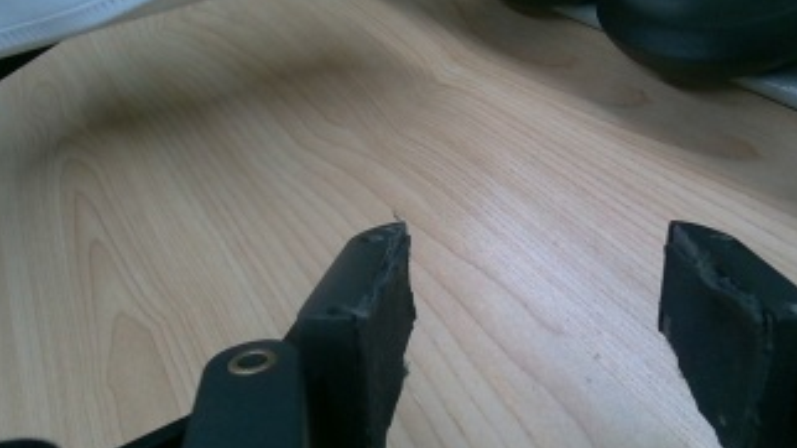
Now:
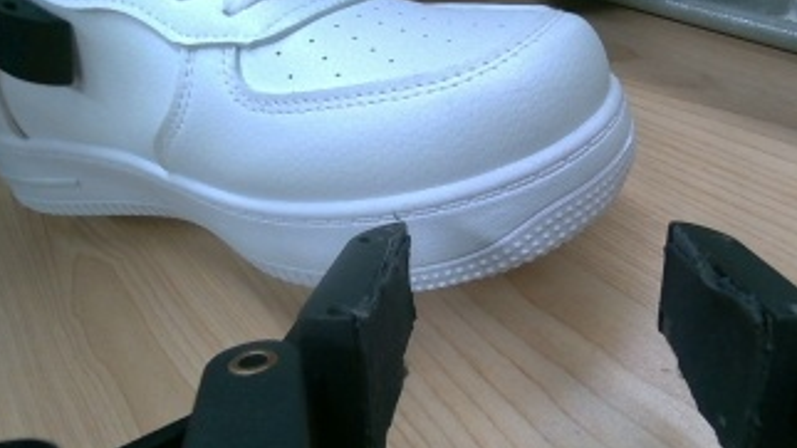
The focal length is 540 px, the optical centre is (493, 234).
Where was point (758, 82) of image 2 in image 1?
out of view
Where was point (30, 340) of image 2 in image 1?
[58, 408]
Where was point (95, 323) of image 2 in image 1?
[123, 401]
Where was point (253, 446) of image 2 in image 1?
on the gripper
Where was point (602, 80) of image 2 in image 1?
hidden
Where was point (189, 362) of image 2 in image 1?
out of view
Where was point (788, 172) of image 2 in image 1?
out of view
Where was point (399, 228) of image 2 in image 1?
on the gripper
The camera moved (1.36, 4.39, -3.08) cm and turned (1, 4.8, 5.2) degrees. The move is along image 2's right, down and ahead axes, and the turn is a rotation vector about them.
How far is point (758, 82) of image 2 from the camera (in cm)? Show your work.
Same point in image 1: out of view, so can't triangulate
Depth ≈ 20.2 cm
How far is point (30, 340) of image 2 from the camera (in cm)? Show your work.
Same point in image 1: (58, 408)
Lens distortion: small
Corrected for the turn = (58, 408) rotated by (-1, -4.8, -5.2) degrees = (-5, 476)
Parallax in y = 476 − 340 = 136 px
Pixels from centre = 476 − 234 = 242 px
Depth = (focal length × move down − pixels from centre × move ahead) ÷ parallax = (540 × 4.39 − 242 × (-3.08)) ÷ 136 = (2370.6 − (-745.36)) ÷ 136 = 3115.96 ÷ 136 = 22.9 cm
